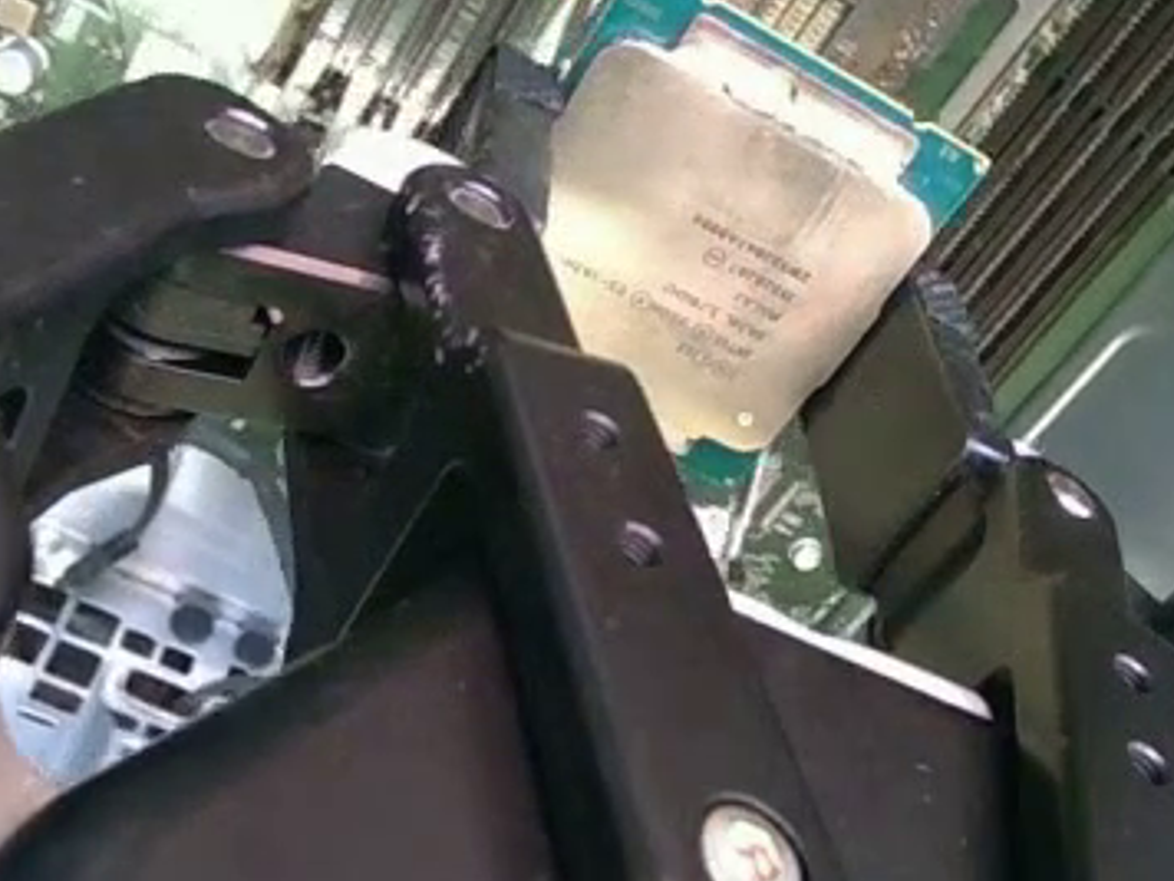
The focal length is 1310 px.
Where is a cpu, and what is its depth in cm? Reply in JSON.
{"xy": [730, 222], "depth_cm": 14.5}
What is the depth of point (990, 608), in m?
0.110
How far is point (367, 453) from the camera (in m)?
0.110
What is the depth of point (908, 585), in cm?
12.8
